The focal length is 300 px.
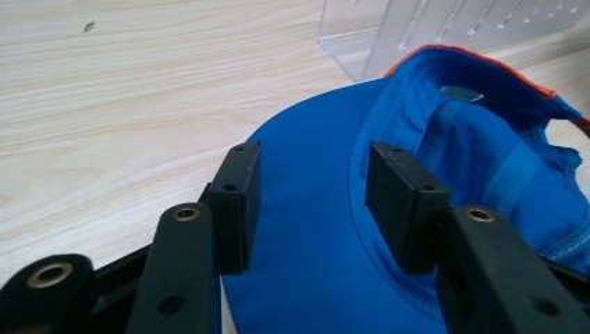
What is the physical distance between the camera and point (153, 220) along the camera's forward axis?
0.15m

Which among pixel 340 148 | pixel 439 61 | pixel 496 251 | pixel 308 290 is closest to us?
pixel 496 251

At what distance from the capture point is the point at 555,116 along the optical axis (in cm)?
18.3

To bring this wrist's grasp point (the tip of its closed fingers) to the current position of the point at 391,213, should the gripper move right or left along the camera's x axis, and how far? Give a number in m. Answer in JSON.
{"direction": "right", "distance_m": 0.019}

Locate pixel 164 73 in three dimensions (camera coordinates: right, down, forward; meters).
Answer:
(-0.093, -0.067, 0.214)

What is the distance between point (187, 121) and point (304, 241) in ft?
0.35

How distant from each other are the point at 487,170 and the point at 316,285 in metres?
0.10

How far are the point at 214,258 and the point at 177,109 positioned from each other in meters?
0.15

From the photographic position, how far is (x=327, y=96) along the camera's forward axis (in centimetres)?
15.3

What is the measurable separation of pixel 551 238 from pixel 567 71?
0.815 feet

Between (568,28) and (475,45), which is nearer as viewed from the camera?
(475,45)

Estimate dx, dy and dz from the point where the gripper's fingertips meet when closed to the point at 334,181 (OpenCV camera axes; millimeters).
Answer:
(10, 5, 42)

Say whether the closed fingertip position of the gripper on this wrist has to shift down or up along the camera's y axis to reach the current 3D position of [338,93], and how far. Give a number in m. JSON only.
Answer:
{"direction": "up", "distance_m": 0.040}

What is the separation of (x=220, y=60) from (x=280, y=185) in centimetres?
13.5

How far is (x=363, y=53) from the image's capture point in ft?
0.85

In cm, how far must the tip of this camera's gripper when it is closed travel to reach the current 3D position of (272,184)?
3.7

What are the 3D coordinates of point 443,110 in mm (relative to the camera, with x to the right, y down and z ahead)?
(88, -34, 178)

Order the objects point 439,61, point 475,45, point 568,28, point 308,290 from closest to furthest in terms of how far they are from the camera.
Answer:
point 308,290, point 439,61, point 475,45, point 568,28

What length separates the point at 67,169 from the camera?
0.525 ft

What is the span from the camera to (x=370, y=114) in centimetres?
16.2

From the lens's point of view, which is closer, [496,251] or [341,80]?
[496,251]

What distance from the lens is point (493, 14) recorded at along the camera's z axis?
0.792 ft

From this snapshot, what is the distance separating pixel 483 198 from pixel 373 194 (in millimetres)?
79

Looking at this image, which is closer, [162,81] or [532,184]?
[532,184]

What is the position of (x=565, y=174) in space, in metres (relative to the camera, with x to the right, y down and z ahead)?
(0.167, 0.005, 0.185)

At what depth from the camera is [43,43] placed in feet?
0.71

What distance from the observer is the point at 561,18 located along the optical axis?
306 millimetres
